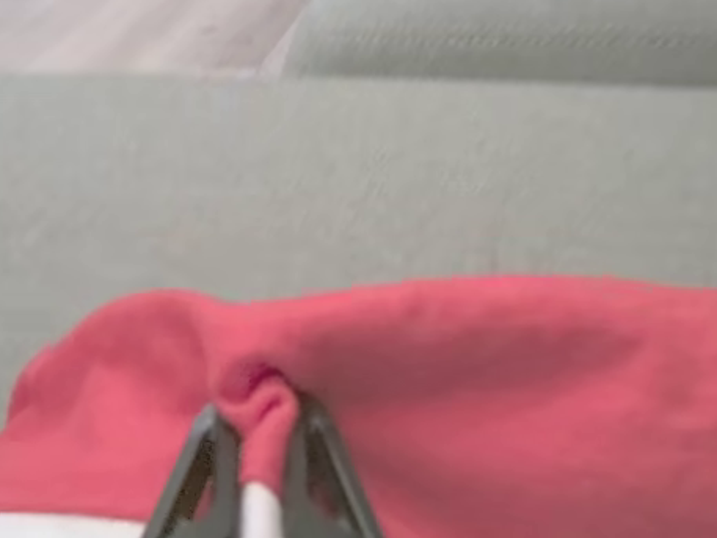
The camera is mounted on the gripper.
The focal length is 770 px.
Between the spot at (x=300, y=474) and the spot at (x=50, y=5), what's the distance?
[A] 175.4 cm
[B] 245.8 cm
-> A
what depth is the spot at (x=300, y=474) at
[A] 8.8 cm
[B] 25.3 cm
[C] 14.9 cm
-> A
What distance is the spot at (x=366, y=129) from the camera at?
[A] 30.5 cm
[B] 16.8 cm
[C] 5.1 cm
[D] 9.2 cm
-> A
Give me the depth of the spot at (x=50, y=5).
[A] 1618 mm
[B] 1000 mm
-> A
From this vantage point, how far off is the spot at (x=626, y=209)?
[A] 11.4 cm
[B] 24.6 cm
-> B
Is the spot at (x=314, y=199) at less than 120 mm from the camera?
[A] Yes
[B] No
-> B
